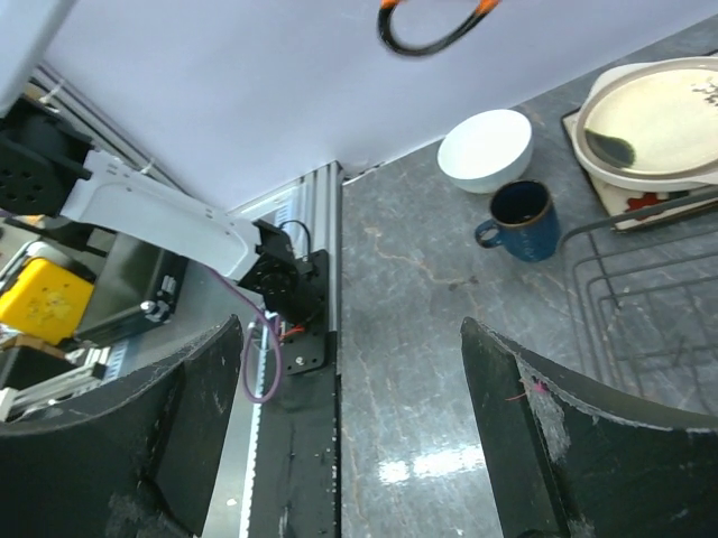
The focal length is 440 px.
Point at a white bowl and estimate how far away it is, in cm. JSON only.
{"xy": [485, 154], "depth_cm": 59.7}
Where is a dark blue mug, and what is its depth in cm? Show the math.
Pixel: (524, 224)
Endpoints: (510, 254), (535, 181)
Size in pixels = sqrt((535 - 510)^2 + (254 - 181)^2) = 77 px
Real size ≈ 8.2 cm
Depth = focal length * real size / size in pixels = 440 * 8.2 / 77 = 46.9 cm
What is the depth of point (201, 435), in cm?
11.0
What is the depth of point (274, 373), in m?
0.606
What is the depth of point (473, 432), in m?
0.433
